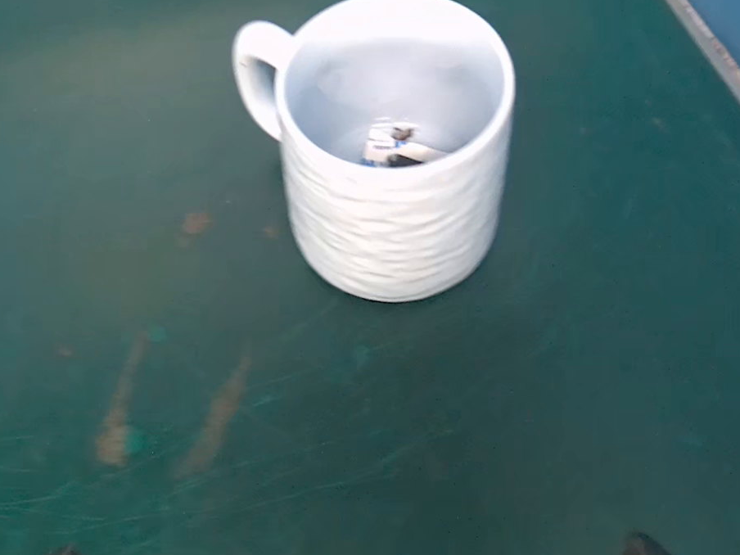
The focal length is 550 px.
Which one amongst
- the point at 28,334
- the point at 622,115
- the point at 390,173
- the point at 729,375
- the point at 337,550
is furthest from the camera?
the point at 622,115

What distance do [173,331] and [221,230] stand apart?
5.6cm

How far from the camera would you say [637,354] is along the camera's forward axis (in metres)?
0.246

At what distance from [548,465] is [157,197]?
227 millimetres

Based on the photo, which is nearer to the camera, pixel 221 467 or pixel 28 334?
pixel 221 467

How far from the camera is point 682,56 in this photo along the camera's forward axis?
12.62 inches

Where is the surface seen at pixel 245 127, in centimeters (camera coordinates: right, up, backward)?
(-7.3, 8.2, -31.4)

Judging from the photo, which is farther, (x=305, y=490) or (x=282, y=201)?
(x=282, y=201)

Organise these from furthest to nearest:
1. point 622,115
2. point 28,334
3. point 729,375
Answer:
1. point 622,115
2. point 28,334
3. point 729,375

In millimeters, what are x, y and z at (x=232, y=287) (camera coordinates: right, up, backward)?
(-68, -4, -269)

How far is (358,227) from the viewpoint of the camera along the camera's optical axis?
213 millimetres

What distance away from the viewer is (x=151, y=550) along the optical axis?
21.9cm

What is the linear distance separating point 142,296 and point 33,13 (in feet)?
0.791

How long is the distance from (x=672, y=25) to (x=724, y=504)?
24.9 cm

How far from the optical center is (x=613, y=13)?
338mm

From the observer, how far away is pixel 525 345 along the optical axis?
0.821ft

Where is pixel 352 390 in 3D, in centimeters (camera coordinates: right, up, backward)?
(-0.8, -4.6, -24.4)

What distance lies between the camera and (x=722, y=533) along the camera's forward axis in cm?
21.6

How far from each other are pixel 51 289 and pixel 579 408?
0.255 meters

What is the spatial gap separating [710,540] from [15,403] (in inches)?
11.50

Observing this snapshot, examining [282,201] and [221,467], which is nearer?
[221,467]

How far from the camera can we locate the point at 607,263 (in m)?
0.266

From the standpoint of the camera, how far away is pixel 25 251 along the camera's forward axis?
11.10 inches
